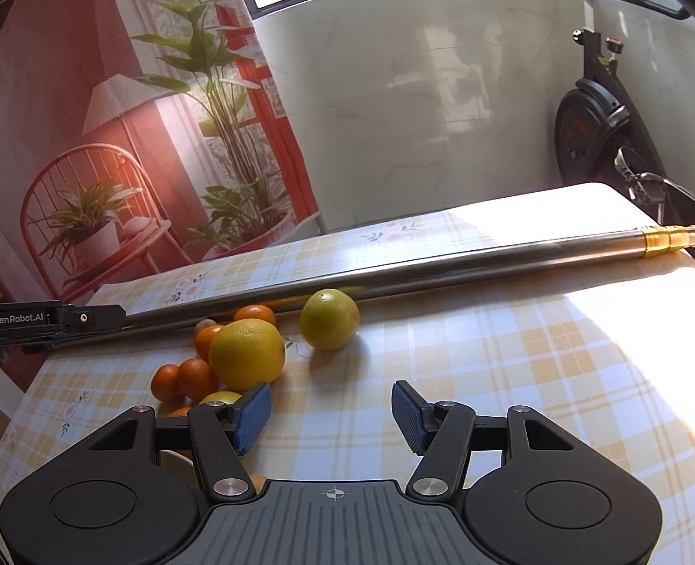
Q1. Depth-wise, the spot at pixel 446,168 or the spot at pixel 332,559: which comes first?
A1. the spot at pixel 332,559

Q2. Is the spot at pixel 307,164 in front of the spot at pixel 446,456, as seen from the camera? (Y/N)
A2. N

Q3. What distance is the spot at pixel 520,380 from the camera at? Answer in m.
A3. 0.196 m

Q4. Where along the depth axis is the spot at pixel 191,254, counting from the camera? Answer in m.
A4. 0.970 m

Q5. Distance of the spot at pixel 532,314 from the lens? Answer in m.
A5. 0.236 m

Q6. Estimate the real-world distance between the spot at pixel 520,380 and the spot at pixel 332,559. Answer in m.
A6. 0.200 m

